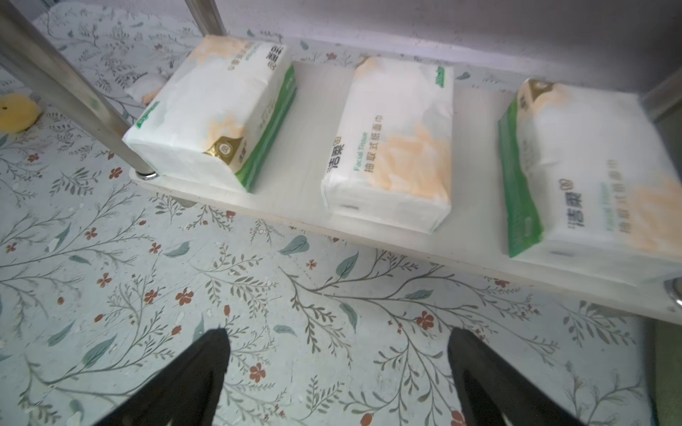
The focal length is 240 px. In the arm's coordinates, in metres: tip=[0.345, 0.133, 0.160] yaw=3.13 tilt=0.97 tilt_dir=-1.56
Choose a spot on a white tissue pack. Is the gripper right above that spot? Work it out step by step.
White tissue pack: at (387, 178)
Going straight down, the gripper lands at: (344, 348)
Offset right in the picture ≈ 0.030 m
Offset up in the picture ≈ 0.092 m
Picture right, in the arm's axes = (cos(yaw), sin(yaw)) = (cos(3.13), sin(3.13)) = (-1.000, 0.012)
Picture up, in the arm's axes = (-sin(yaw), cos(yaw)) = (-0.012, -1.000)
Move = offset right × picture right + offset up × picture up = 0.030 × (-1.000, 0.012) + 0.092 × (-0.012, -1.000) = (-0.031, -0.092) m
New position = tip + move = (0.345, 0.133) + (-0.031, -0.092) = (0.314, 0.041) m
Distance to move = √((-0.031)² + (-0.092)²) = 0.097 m
Lined up (within 0.02 m)? 0.097 ≥ 0.02, so no
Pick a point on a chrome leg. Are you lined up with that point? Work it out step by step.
Chrome leg: at (105, 121)
Going straight down, the gripper lands at: (344, 348)
Offset right in the picture ≈ -0.185 m
Offset up in the picture ≈ 0.141 m
Picture right, in the arm's axes = (cos(yaw), sin(yaw)) = (cos(3.13), sin(3.13)) = (-1.000, 0.012)
Picture up, in the arm's axes = (-sin(yaw), cos(yaw)) = (-0.012, -1.000)
Move = offset right × picture right + offset up × picture up = -0.185 × (-1.000, 0.012) + 0.141 × (-0.012, -1.000) = (0.183, -0.143) m
New position = tip + move = (0.345, 0.133) + (0.183, -0.143) = (0.528, -0.010) m
Distance to move = √(0.183² + (-0.143)²) = 0.232 m
Lined up (within 0.02 m)? 0.232 ≥ 0.02, so no
